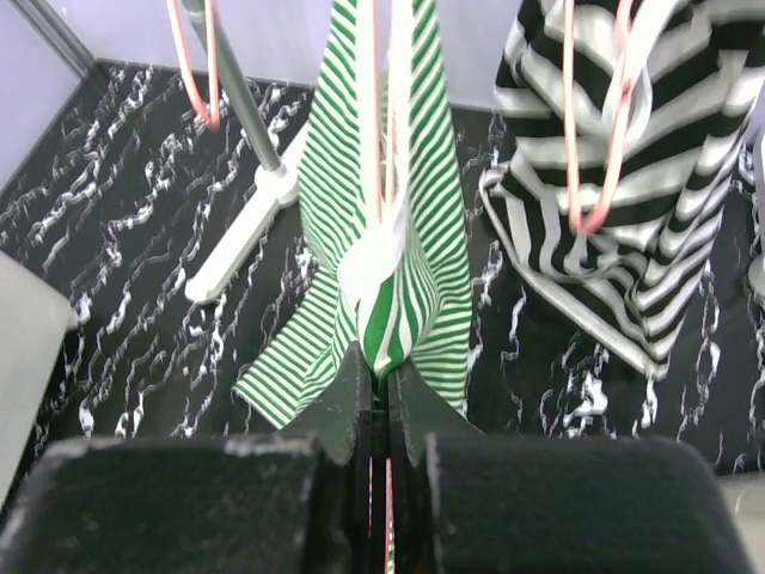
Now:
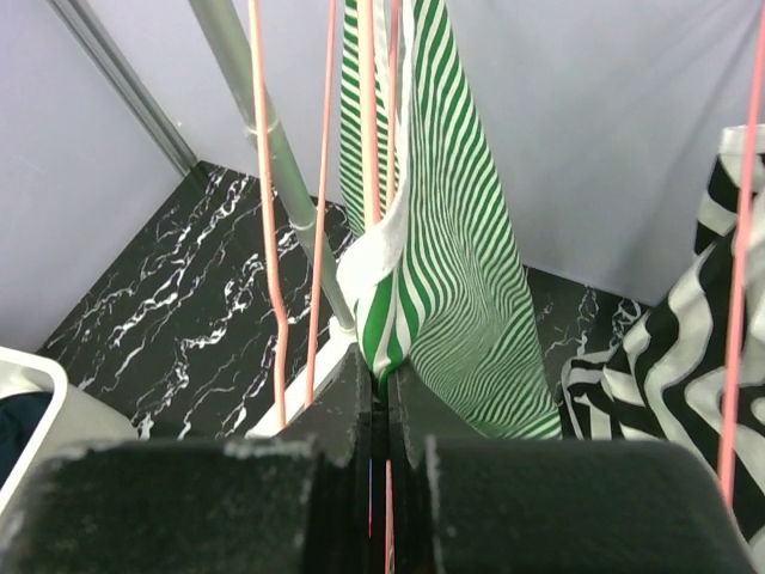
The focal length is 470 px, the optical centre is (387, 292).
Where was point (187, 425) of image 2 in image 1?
[126, 294]
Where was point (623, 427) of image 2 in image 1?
[519, 141]
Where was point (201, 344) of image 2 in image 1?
[129, 223]
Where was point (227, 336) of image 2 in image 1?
[155, 212]
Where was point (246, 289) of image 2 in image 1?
[167, 167]
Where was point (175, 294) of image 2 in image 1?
[93, 184]
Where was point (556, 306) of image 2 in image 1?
[468, 130]
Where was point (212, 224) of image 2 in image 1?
[120, 114]
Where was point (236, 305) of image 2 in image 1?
[159, 182]
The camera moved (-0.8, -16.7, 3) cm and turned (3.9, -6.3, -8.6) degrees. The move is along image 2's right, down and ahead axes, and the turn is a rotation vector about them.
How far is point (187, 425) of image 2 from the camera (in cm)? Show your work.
Same point in image 1: (126, 294)
Lens distortion: small
Corrected for the turn = (126, 294) rotated by (-3.9, 6.3, 8.6) degrees = (190, 292)
Parallax in y = 292 - 425 = -133 px
Pixels from centre = 292 - 292 = 0 px
Depth = (focal length · move down - pixels from centre · move ahead) / parallax = (470 · (-16.7) - 0 · 3) / (-133) = (-7849 - 0) / (-133) = -7849 / (-133) = 59.0 cm
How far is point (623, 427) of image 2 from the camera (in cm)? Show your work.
Same point in image 1: (519, 141)
Lens distortion: small
Corrected for the turn = (519, 141) rotated by (-3.9, 6.3, 8.6) degrees = (593, 196)
Parallax in y = 196 - 427 = -231 px
Pixels from centre = 196 - 292 = -96 px
Depth = (focal length · move down - pixels from centre · move ahead) / parallax = (470 · (-16.7) - (-96) · 3) / (-231) = (-7849 - (-288)) / (-231) = -7561 / (-231) = 32.7 cm
